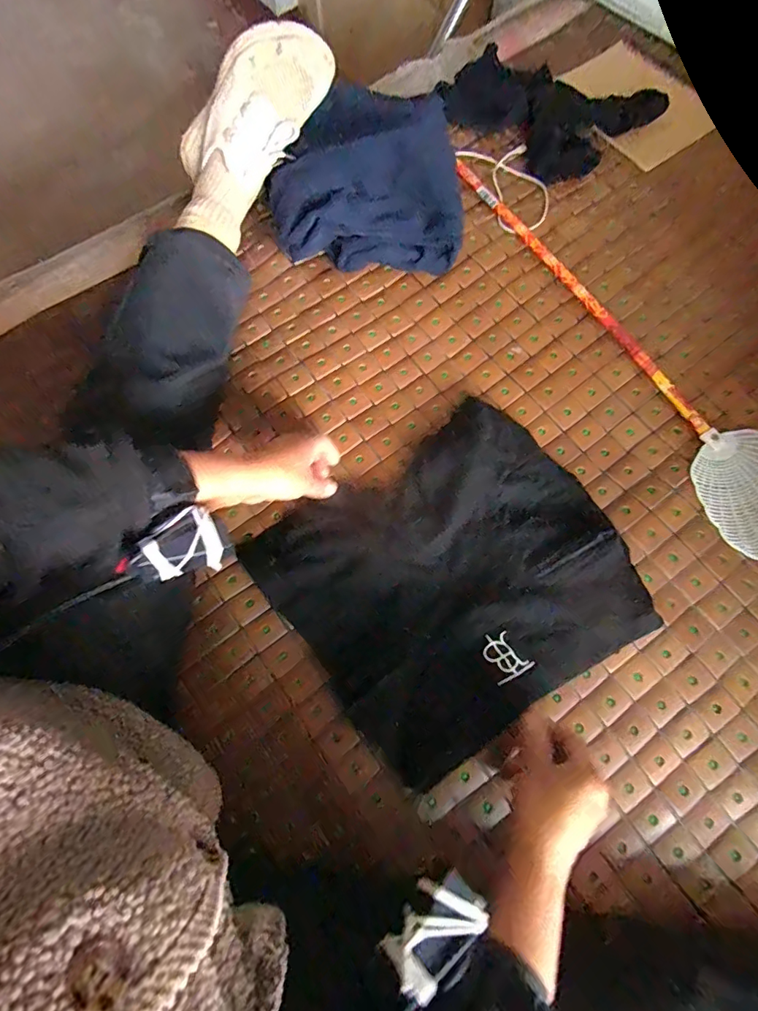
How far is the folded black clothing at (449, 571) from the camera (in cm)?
48.1
